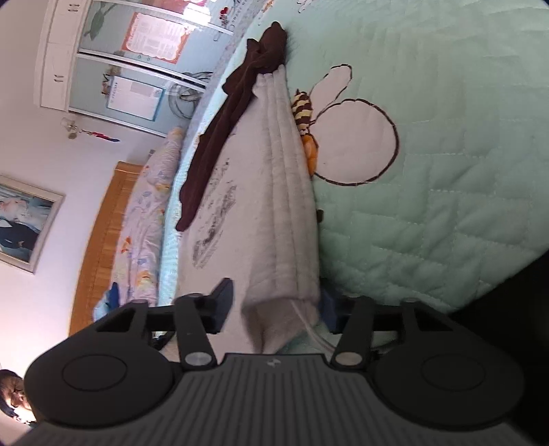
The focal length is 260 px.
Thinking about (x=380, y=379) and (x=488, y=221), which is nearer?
(x=380, y=379)

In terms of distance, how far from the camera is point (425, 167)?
103 millimetres

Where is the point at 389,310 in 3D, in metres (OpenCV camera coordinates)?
(0.039, 0.030, 0.079)

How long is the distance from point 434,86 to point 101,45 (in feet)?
9.916

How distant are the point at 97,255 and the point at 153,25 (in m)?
2.156

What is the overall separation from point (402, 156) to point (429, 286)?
0.064 metres

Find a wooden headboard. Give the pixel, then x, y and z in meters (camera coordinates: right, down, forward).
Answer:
(102,240), at (-1.243, 0.119, 1.508)

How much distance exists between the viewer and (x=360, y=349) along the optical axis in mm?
60

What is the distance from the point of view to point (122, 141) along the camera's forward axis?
229.4 centimetres

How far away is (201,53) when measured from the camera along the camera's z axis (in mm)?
2054

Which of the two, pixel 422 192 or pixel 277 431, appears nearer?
pixel 277 431

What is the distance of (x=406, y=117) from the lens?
0.113m

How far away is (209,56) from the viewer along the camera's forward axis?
2094mm

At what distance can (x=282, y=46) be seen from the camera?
0.283m

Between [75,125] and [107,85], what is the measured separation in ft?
1.870

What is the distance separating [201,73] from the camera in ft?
7.282

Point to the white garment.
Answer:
(268, 205)

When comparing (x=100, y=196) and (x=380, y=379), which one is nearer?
(x=380, y=379)

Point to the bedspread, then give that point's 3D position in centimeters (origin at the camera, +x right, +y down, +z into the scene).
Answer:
(428, 205), at (6.7, -0.8, 9.9)

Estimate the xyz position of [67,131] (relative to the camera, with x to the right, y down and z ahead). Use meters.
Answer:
(-2.278, -0.996, 1.924)
